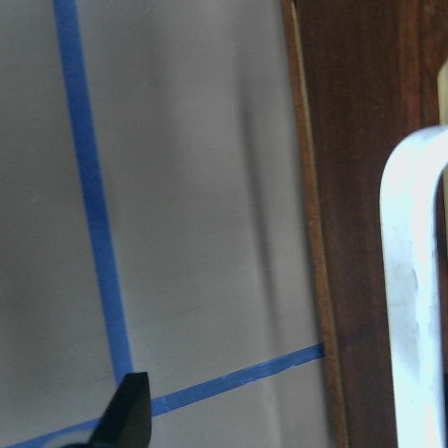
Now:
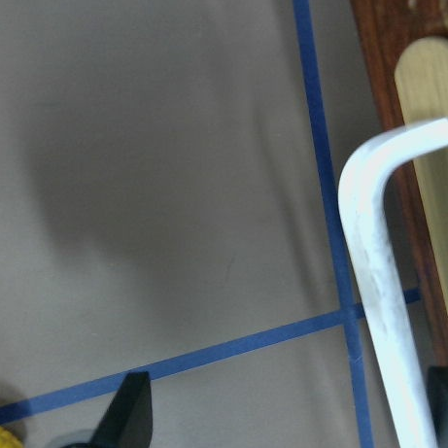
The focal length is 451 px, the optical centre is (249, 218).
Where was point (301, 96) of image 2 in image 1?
[69, 150]
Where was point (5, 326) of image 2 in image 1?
out of view
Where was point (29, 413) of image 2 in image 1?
out of view
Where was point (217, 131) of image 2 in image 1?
out of view
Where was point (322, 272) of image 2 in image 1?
[94, 366]
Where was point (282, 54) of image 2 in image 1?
[42, 97]
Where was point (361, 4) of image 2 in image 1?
moved
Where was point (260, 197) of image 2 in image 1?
[6, 275]
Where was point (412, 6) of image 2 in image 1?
moved
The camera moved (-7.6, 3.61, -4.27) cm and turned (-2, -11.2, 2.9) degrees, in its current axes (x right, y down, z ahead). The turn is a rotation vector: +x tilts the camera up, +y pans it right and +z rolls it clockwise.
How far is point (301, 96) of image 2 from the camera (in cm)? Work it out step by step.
In image 1: (69, 150)
Lens distortion: small
With the camera's turn undone = (69, 150) rotated by (2, 11.2, -2.9) degrees = (161, 145)
Disparity in x = 161 - 301 = -140 px
Pixels from centre = 161 - 249 = -88 px
Depth = (focal length * move right - pixels from centre * move ahead) / disparity = (451 * (-7.6) - (-88) * (-4.27)) / (-140) = (-3427.6 - 375.76) / (-140) = -3803.36 / (-140) = 27.2 cm
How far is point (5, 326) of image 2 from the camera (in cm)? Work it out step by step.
In image 1: out of view, so can't triangulate
Estimated depth ~ 24.1 cm
